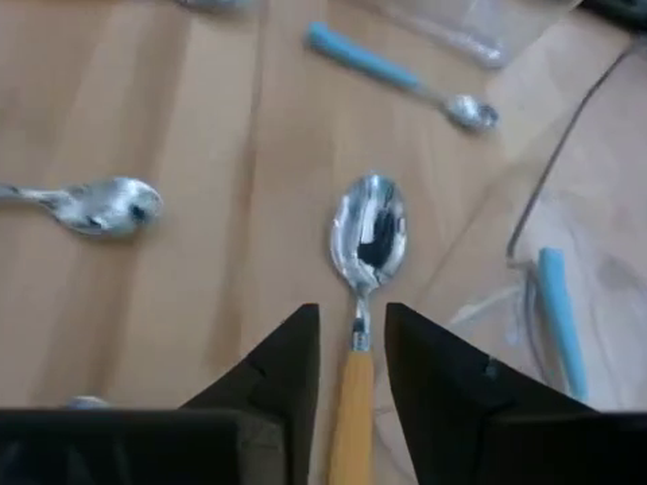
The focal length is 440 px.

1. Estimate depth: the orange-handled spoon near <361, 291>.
It's roughly 0.220 m from the lens.
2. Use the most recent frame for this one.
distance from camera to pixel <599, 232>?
It's 0.329 m away.
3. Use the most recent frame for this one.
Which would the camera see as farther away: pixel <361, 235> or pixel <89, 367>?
Pixel <361, 235> is more distant.
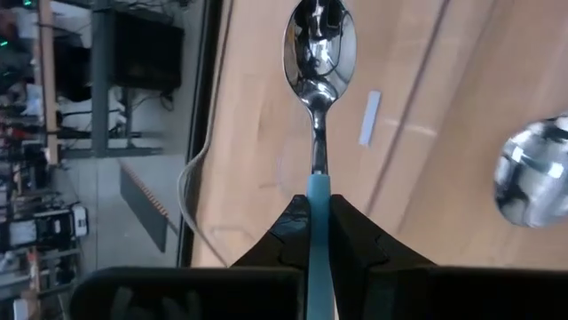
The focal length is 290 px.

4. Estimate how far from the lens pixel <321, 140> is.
Depth: 0.106 m.
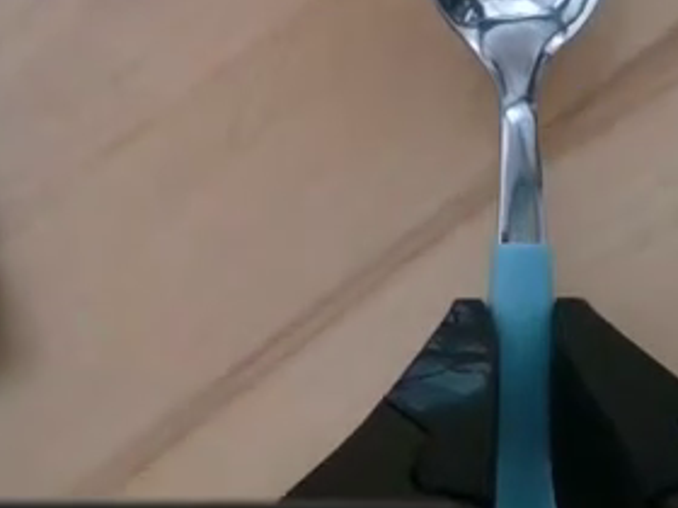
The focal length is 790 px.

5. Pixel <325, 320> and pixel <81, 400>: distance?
Just about 0.045 m.
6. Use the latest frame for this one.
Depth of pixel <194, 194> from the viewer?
Estimated at 0.142 m.
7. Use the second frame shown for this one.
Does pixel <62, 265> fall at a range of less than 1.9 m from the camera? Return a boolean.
False
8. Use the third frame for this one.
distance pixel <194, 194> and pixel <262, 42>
Roughly 0.030 m in a straight line.
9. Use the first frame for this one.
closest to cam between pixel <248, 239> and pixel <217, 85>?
Pixel <248, 239> is closest.
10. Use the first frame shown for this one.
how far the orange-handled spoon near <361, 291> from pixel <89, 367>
~0.125 m
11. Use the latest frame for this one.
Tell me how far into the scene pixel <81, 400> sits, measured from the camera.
0.141 m from the camera.
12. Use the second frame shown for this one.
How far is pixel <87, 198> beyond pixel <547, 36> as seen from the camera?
Estimated 4.501 m.
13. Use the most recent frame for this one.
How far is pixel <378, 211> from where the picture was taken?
0.132 m, roughly.
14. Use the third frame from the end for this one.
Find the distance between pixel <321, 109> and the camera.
Close to 0.276 m.
